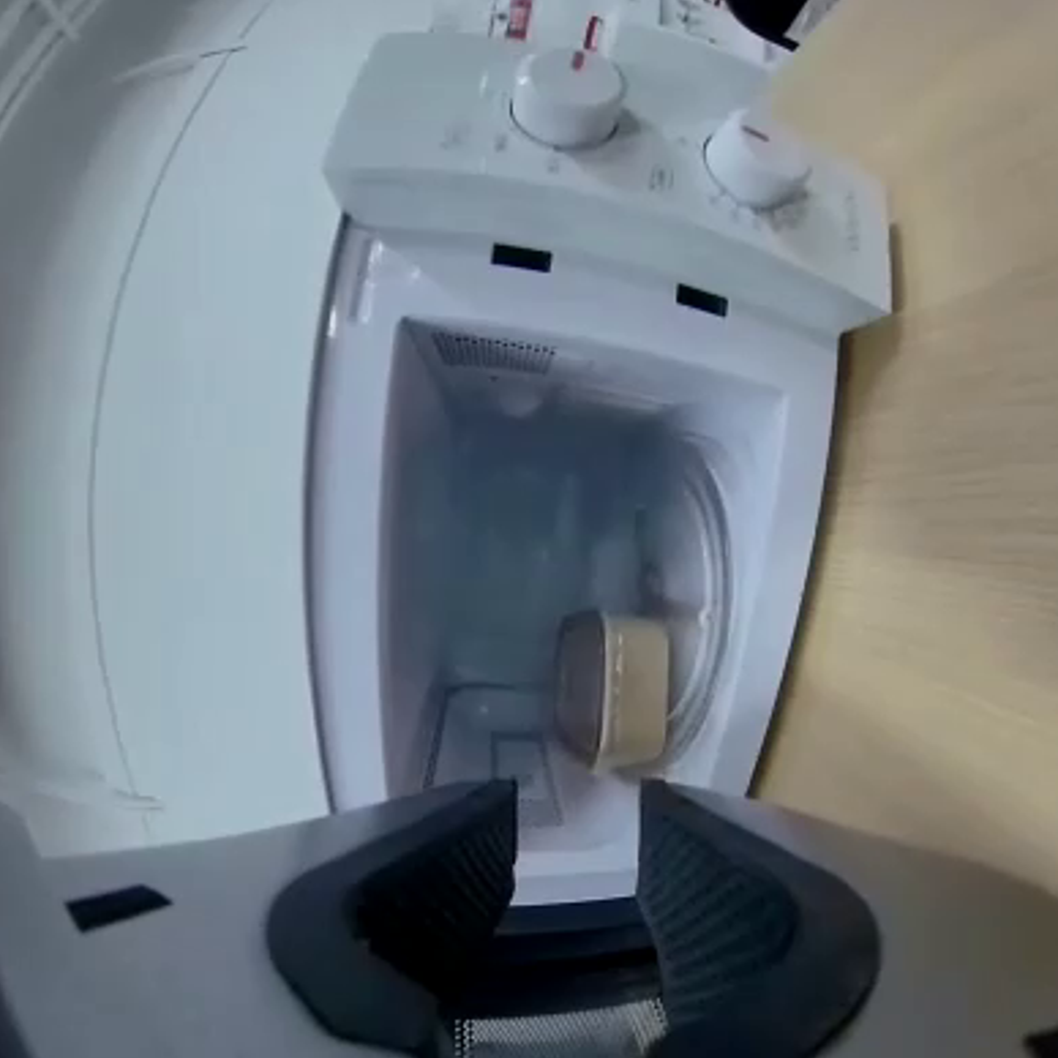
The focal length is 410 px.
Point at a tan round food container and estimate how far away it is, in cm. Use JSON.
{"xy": [617, 693], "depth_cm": 25.6}
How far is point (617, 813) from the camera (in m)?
0.276
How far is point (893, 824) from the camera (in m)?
0.144
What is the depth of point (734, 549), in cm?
21.2
